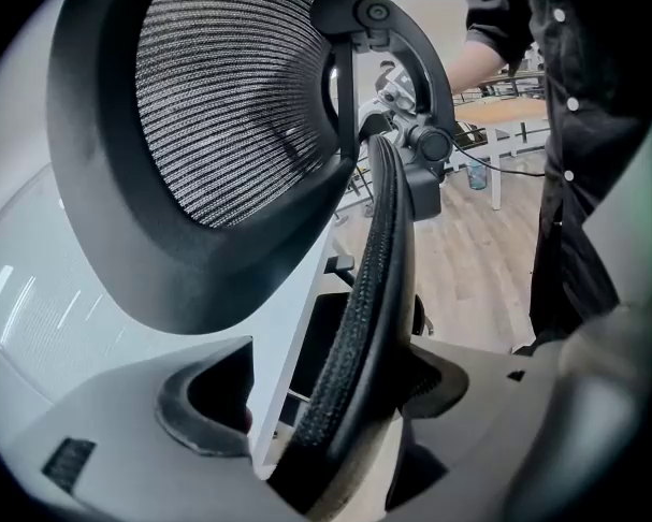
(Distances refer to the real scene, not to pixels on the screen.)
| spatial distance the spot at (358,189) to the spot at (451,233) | 155 centimetres |
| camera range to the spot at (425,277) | 99 centimetres |
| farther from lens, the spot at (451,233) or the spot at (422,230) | the spot at (422,230) |
